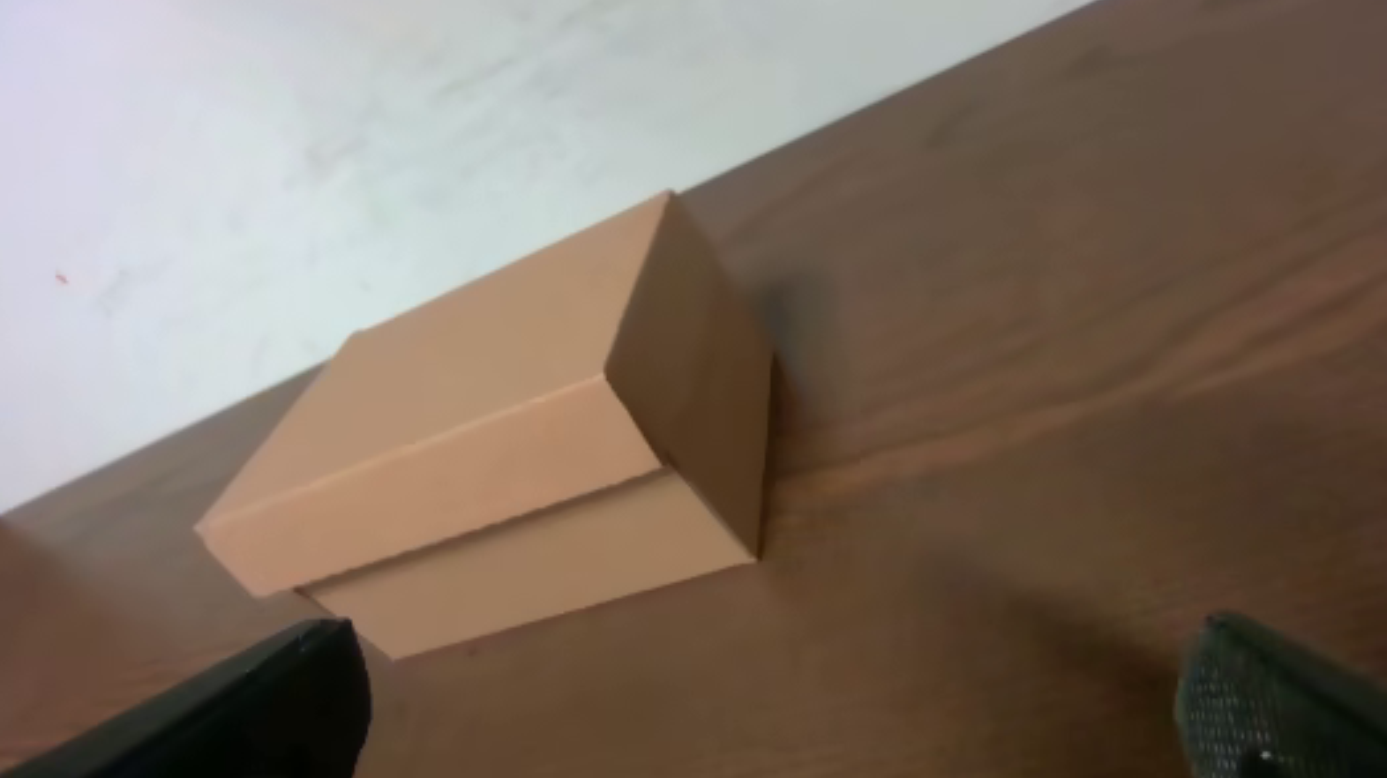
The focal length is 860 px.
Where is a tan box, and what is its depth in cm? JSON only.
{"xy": [501, 477], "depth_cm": 29.5}
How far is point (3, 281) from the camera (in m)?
0.727
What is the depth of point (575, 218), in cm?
66.0
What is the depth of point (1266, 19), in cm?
43.0
